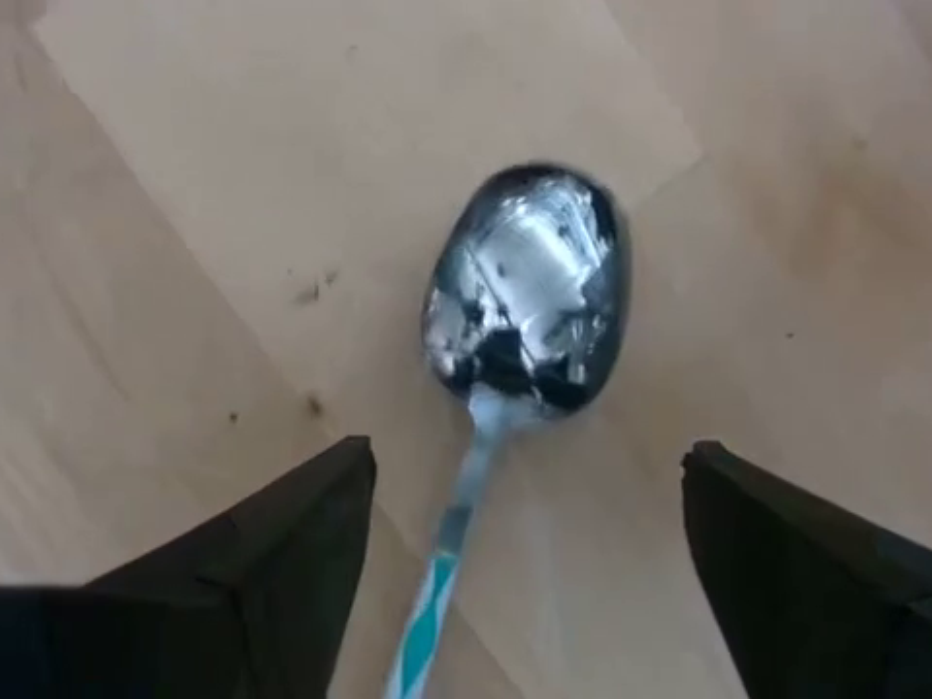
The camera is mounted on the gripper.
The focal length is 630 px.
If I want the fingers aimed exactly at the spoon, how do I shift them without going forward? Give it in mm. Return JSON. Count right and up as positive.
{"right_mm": 0, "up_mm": 27}
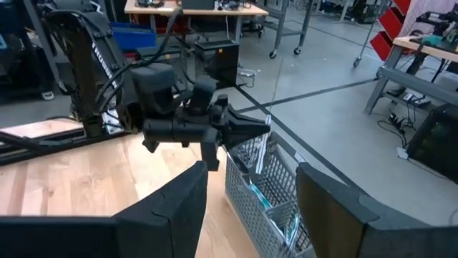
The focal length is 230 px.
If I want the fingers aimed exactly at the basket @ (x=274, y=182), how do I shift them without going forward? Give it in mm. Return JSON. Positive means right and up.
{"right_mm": 88, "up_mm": -237}
